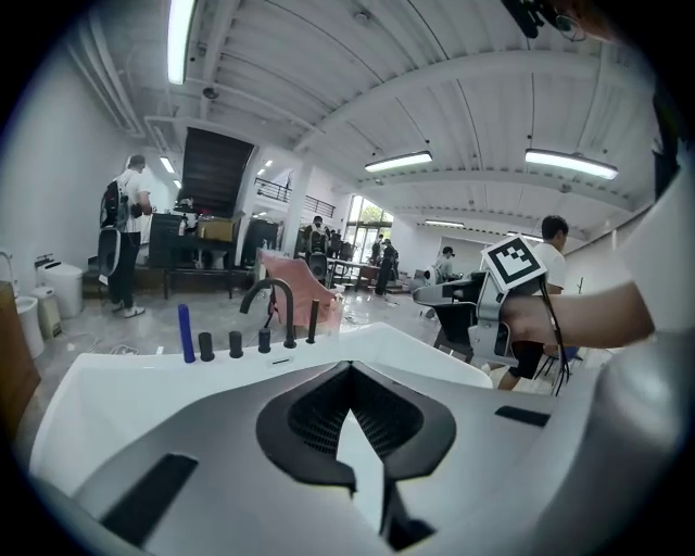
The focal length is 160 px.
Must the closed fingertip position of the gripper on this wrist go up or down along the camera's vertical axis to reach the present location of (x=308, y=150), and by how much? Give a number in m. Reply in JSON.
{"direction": "up", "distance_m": 2.532}

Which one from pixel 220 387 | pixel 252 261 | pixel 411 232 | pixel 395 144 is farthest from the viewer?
pixel 411 232

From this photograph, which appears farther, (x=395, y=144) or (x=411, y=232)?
(x=411, y=232)

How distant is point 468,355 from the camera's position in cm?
143.7

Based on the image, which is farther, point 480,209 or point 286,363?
point 480,209

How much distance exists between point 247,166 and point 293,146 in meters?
1.12

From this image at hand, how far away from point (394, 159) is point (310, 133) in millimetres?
1382

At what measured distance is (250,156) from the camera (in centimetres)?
249.1

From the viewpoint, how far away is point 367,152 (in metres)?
2.49

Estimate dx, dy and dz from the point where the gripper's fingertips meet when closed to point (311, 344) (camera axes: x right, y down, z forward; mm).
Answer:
(-166, 235, 558)

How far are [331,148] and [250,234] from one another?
219.4cm

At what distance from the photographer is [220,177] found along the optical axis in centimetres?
255.3

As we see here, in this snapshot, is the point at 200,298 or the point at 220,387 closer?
the point at 220,387

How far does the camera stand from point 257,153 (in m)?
2.34

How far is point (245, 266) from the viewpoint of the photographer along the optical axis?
2.71m

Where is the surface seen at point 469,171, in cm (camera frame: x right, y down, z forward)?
(204.7, -180.6, 205.4)

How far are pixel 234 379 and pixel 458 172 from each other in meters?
3.63

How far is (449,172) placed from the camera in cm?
230.6

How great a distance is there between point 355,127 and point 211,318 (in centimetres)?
315.7

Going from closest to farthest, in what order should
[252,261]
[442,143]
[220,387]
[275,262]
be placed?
[220,387] → [275,262] → [442,143] → [252,261]

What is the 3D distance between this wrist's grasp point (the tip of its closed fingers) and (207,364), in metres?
0.57

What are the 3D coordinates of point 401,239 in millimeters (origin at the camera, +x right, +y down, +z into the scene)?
(1860, -1355, 5398)

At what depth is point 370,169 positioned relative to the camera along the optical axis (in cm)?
252.5

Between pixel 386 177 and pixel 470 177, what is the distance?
1.75 metres

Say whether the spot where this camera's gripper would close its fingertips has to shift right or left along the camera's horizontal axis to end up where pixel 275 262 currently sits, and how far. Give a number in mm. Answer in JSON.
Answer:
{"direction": "left", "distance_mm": 576}

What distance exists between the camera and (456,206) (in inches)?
143.70

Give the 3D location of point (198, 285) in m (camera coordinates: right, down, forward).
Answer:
(-2.369, 0.105, 2.051)
